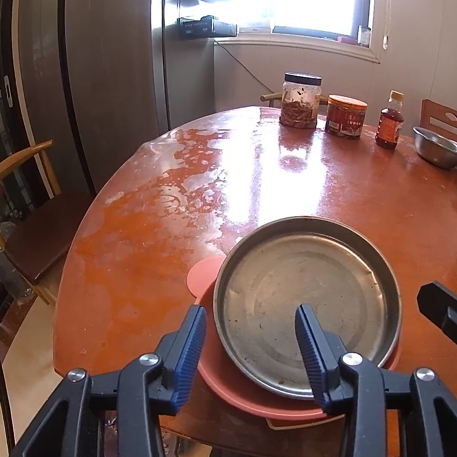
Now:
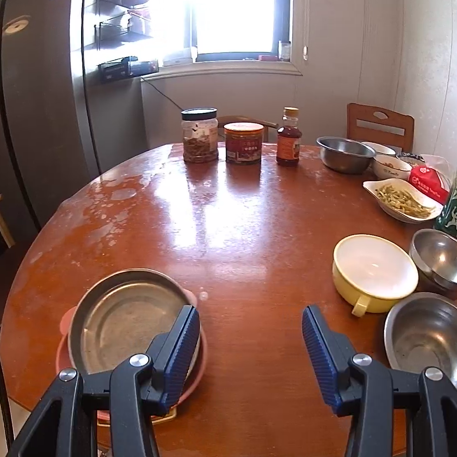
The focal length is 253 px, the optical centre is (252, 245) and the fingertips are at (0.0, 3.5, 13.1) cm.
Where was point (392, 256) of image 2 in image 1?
out of view
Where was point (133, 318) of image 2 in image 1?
[305, 278]
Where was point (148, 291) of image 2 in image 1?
[321, 248]
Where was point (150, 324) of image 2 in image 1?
[330, 288]
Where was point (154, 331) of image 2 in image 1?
[337, 297]
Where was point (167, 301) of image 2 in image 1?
[349, 263]
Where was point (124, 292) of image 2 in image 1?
[289, 245]
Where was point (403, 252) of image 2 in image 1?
out of view
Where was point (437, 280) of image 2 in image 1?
out of view
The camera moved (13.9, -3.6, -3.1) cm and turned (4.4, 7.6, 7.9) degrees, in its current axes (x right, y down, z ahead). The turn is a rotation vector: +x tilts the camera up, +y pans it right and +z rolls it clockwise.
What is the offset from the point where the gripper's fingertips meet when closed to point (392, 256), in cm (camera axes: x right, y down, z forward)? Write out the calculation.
In image 1: out of view, so can't triangulate
Depth by eye ≈ 30.6 cm
Right of the camera ≈ 19.0 cm
Down from the camera ≈ 1.4 cm
From the fingertips = (right, down, depth) - fingertips = (19.0, 1.4, 30.6) - (0.0, 3.5, 13.1) = (19.0, -2.1, 17.5) cm
Would closing now pinch that exact spot? no
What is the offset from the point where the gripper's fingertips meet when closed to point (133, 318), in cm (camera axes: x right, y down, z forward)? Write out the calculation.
In image 1: (305, 278)
Lens distortion: too large to triangulate
Depth by eye ≈ 22.7 cm
Right of the camera ≈ -12.0 cm
Down from the camera ≈ 7.3 cm
From the fingertips = (right, down, depth) - fingertips = (-12.0, 7.3, 22.7) - (0.0, 3.5, 13.1) = (-12.0, 3.8, 9.6) cm
Would closing now pinch that exact spot? no
